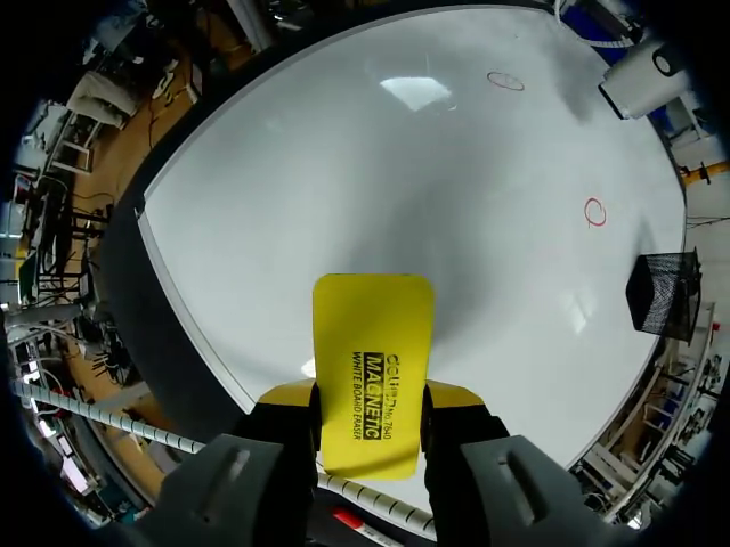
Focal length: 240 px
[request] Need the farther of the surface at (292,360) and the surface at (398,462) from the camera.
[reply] The surface at (292,360) is more distant.
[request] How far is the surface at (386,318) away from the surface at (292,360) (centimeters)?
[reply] Straight line: 10.3cm.
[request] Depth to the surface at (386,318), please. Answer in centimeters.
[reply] About 8.9cm from the camera.
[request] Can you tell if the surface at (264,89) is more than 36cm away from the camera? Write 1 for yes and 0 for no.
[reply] 0
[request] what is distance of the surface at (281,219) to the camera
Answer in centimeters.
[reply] It's about 15.8cm away.
